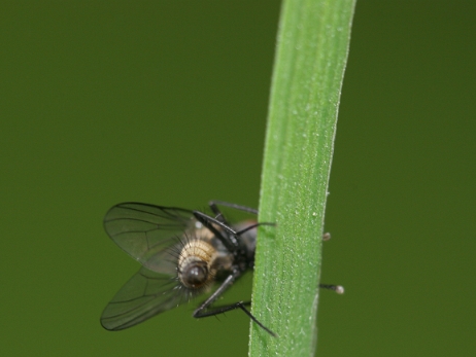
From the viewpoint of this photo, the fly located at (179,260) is 4.6 centimeters away.
